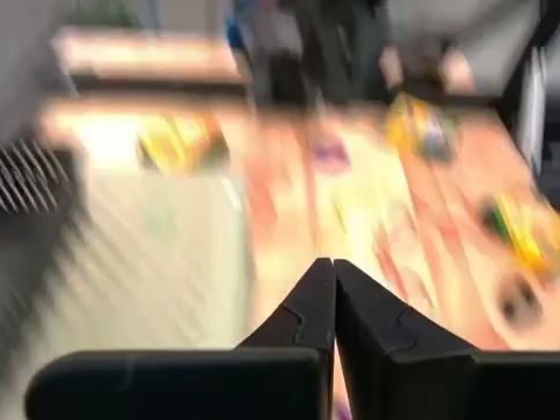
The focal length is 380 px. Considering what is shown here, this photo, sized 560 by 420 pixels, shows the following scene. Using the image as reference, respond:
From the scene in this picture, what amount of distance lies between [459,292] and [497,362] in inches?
16.39

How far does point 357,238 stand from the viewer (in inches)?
17.51

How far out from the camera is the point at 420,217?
0.469m

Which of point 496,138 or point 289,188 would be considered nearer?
point 289,188

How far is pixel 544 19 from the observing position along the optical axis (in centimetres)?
49.9

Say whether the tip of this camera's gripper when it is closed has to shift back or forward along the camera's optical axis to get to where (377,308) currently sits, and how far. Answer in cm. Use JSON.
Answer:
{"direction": "back", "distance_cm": 3.7}

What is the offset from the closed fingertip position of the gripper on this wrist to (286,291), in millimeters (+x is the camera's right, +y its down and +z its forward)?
(-9, 66, 292)

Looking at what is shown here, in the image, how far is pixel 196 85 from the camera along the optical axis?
61.6 cm

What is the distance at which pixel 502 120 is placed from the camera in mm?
606

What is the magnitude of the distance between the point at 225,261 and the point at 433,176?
37.2 centimetres

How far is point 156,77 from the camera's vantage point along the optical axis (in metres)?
0.624

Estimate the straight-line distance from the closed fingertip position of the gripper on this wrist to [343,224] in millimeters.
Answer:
354

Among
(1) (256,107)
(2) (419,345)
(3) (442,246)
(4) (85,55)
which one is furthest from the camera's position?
(4) (85,55)

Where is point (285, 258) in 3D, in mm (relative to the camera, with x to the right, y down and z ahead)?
(6, 54, 425)

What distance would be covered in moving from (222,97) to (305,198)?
0.243m

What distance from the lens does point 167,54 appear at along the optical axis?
676mm

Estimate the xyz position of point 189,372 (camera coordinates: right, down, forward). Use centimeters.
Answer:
(-0.8, 1.5, 3.5)

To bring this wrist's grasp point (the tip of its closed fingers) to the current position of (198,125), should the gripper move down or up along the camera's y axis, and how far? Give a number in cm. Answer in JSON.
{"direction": "up", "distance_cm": 13.9}

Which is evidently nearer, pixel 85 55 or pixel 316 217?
pixel 316 217

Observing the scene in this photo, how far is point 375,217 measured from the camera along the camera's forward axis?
0.467 meters

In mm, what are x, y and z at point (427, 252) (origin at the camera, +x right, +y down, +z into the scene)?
(174, 50, 436)

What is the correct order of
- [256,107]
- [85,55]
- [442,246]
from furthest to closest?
[85,55] > [256,107] > [442,246]

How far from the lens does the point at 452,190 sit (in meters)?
0.500

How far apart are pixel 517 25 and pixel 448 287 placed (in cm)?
42.3

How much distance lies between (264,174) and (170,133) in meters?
0.141

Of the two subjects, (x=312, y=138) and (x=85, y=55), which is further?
(x=85, y=55)

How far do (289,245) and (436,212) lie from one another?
0.197m
